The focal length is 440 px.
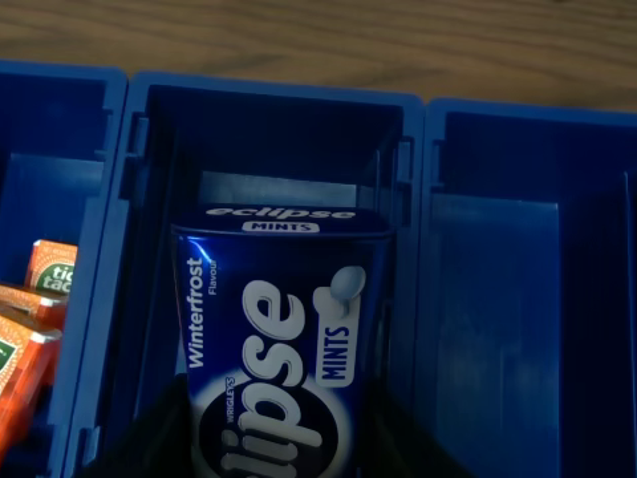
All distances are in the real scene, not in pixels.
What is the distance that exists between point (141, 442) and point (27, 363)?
123 millimetres

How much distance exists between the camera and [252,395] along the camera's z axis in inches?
2.89

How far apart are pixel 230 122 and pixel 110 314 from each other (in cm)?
8.2

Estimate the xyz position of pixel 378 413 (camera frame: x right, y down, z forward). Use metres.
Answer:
(0.010, 0.030, 0.076)

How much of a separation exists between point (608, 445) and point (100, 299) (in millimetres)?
196

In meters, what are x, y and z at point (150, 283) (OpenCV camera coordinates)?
(-0.062, 0.016, 0.157)

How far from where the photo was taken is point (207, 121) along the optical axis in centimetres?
16.3

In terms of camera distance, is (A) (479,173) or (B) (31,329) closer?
(B) (31,329)

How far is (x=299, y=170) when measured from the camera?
20.4 cm

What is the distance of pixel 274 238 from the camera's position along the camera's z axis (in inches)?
2.75

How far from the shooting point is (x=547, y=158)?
176mm

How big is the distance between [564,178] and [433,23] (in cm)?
11.6

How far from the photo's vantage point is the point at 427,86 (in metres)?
0.239

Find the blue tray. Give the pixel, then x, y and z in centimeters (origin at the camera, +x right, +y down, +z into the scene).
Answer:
(116,199), at (-6.4, -1.2, 13.2)

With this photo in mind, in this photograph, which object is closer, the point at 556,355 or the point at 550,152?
the point at 550,152

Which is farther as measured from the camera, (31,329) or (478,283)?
(478,283)

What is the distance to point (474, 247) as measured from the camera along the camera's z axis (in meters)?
0.221

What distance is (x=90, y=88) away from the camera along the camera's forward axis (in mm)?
144
